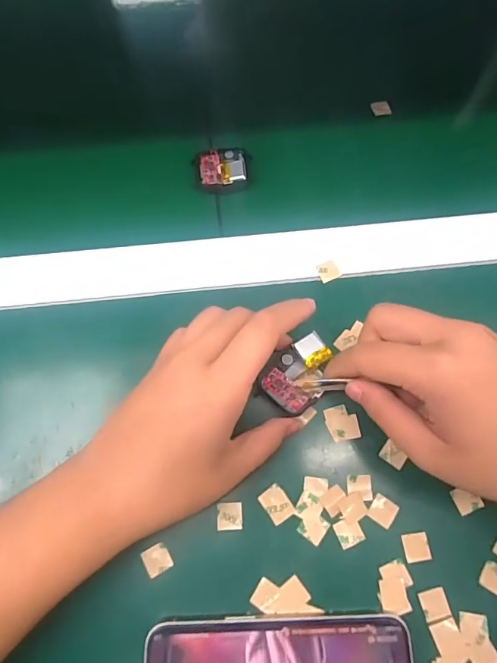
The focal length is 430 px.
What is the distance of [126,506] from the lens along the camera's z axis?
0.699ft

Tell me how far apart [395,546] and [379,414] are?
8.8 cm

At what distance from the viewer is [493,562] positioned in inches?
10.39

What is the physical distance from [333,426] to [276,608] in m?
0.11

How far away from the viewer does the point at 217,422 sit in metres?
0.22

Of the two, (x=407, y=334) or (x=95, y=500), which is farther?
(x=407, y=334)

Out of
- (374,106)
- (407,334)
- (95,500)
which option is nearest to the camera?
(95,500)

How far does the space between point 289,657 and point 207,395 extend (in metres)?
0.15

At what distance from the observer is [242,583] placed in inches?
10.28

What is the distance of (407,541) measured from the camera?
26.7 cm

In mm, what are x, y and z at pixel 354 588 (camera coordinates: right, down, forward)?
(62, 150, 260)

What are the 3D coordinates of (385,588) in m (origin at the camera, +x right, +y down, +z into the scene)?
(0.080, 0.150, 0.260)

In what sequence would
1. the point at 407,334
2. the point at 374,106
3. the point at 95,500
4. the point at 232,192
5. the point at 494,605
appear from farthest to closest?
the point at 374,106 → the point at 232,192 → the point at 494,605 → the point at 407,334 → the point at 95,500

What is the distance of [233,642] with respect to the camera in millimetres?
244

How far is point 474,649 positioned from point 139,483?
0.697 ft

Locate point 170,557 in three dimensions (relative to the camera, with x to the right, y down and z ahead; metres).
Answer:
(-0.047, 0.135, 0.264)

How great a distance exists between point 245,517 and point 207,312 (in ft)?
0.42

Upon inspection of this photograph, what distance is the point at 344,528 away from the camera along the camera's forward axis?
0.880 ft

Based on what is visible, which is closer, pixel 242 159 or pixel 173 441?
pixel 173 441

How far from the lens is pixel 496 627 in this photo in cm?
25.6

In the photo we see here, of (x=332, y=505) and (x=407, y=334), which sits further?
(x=332, y=505)

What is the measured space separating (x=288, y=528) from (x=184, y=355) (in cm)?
12.6

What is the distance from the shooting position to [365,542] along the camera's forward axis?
0.876 feet
